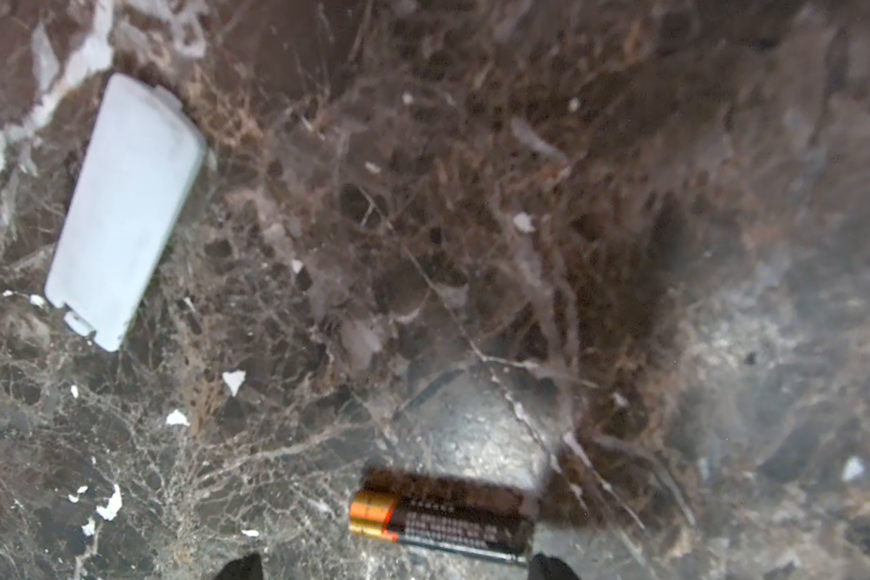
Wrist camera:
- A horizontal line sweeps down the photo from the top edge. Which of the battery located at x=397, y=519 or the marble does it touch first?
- the marble
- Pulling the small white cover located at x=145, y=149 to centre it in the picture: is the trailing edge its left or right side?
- left
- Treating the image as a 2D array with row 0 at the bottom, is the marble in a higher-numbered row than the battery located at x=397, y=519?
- yes
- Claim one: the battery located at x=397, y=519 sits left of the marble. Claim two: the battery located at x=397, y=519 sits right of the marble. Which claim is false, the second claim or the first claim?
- the second claim
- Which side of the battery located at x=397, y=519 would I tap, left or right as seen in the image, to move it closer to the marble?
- left
